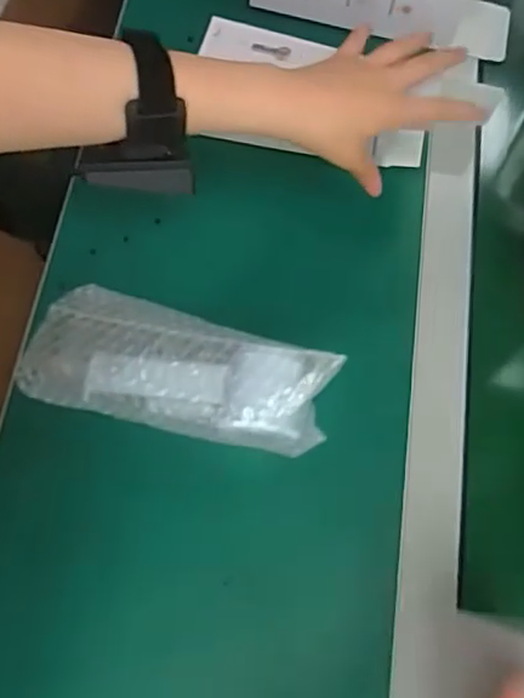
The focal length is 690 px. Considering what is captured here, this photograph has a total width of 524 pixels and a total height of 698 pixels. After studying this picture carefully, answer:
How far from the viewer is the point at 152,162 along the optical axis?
431 mm

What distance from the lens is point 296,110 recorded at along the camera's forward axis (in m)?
0.419

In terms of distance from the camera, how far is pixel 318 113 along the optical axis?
41.9cm

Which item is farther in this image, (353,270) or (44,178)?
(44,178)

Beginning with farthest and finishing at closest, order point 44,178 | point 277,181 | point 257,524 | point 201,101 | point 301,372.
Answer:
point 44,178 → point 277,181 → point 257,524 → point 301,372 → point 201,101

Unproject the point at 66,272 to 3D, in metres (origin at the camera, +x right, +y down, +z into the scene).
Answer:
(-0.154, -0.063, 0.563)

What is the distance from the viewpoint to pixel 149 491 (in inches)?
20.73

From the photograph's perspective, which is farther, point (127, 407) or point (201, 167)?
point (201, 167)

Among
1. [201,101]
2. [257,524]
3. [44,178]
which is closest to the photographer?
[201,101]

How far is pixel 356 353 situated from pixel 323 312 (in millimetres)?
44

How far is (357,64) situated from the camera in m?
0.456

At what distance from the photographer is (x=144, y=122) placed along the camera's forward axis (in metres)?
0.394

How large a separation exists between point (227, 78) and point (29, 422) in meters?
0.280

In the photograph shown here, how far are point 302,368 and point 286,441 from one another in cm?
5.4

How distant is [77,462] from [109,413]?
0.044 metres

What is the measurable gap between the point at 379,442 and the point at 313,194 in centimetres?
21.6

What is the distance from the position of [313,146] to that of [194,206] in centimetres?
16.8

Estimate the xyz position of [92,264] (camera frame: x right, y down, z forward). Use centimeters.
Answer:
(-13.5, -7.0, 56.8)

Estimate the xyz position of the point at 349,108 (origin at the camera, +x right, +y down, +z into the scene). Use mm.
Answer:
(56, -154, 425)

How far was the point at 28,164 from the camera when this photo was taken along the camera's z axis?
1.156m

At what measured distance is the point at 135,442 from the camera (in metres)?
0.530

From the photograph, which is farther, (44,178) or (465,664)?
(44,178)

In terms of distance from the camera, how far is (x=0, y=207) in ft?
4.300
